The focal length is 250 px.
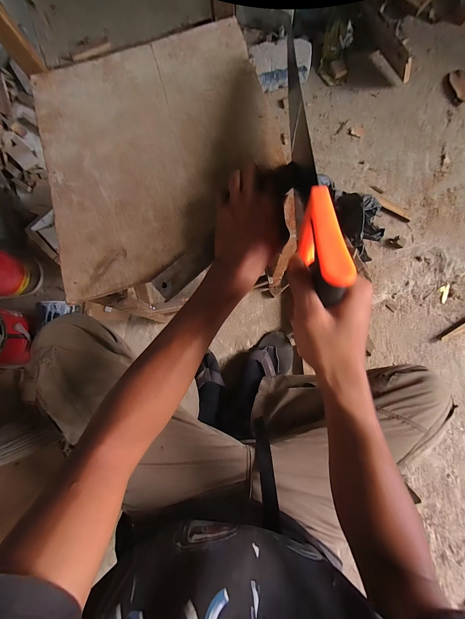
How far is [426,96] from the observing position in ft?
2.677

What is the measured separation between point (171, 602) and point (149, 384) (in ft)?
0.573

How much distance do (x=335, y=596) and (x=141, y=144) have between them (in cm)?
58.6

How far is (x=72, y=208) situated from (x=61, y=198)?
0.079 ft

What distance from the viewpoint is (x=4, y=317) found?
621 mm

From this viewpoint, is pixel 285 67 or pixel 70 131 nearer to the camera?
pixel 70 131

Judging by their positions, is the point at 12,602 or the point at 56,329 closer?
the point at 12,602

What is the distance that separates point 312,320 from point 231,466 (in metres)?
0.344

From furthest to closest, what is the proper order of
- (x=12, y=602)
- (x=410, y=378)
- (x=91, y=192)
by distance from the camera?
1. (x=410, y=378)
2. (x=91, y=192)
3. (x=12, y=602)

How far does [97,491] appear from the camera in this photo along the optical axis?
21.1 cm

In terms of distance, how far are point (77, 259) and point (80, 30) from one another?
1239mm

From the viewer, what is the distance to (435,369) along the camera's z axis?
73.5 cm

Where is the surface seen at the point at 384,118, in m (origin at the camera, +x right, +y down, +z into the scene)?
(0.502, -0.631, 0.811)

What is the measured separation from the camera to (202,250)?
32.4 cm

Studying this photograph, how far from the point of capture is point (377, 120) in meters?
0.813

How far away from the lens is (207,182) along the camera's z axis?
0.353m

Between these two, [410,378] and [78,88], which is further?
[410,378]

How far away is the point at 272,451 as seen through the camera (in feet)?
1.415

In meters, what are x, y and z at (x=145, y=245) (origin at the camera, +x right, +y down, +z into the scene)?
(-0.120, -0.089, 0.340)

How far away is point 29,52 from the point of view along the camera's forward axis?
0.364 metres

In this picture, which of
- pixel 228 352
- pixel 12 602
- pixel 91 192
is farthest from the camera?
pixel 228 352

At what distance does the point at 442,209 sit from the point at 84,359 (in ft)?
3.389

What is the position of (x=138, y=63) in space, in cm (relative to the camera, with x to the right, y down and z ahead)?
(-14.8, -38.8, 38.8)
